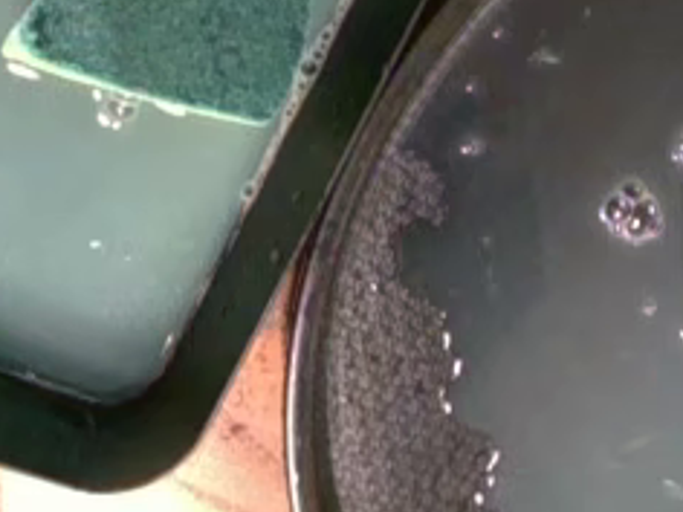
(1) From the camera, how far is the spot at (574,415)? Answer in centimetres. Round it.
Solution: 31 centimetres.
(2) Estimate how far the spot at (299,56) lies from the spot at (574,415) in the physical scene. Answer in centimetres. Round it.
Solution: 16 centimetres.
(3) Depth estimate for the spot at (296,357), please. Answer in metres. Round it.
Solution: 0.27 metres.
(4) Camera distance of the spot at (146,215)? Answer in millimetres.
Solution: 254 millimetres.
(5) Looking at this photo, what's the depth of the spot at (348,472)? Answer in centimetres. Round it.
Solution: 30 centimetres.
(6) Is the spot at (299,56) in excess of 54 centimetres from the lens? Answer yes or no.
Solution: No.
